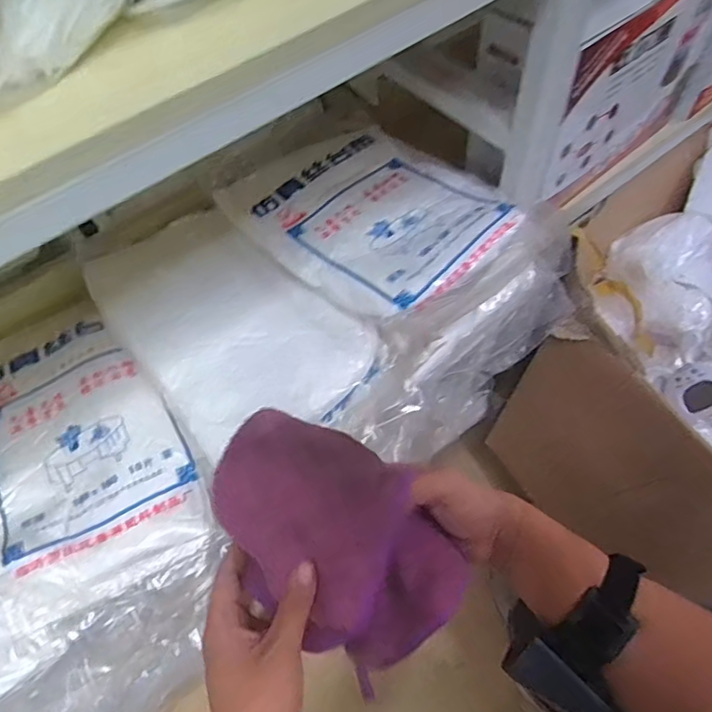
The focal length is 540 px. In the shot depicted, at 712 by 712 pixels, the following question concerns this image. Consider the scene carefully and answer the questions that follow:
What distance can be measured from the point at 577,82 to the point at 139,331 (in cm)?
53.2

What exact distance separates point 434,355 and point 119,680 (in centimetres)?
55.0

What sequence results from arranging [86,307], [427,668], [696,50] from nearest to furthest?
[86,307], [696,50], [427,668]

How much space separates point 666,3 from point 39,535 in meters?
0.82

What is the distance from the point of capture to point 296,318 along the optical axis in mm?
584

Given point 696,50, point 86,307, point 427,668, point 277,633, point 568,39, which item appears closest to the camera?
point 277,633

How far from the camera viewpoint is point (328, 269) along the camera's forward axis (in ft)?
1.90

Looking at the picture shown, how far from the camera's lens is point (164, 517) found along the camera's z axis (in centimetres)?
50.2

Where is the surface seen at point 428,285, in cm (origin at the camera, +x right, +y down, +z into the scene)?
(7.2, -7.1, 54.2)

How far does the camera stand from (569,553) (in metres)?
0.39

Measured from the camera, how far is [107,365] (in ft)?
1.93

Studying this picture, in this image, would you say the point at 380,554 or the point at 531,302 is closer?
the point at 380,554

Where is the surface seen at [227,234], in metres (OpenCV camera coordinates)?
(-0.151, -0.142, 0.635)

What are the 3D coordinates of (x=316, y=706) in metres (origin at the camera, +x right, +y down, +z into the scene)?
(-0.063, 0.556, 0.859)

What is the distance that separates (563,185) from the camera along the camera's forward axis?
0.70 metres

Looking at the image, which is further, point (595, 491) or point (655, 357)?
point (655, 357)

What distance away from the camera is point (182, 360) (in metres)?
0.58

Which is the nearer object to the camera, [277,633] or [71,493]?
[277,633]

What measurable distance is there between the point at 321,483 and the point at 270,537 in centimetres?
5.5

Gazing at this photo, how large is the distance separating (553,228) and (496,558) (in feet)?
1.22

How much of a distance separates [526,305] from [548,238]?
8.9 cm

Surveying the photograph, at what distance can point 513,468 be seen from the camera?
2.923 ft

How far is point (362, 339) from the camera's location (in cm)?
56.7
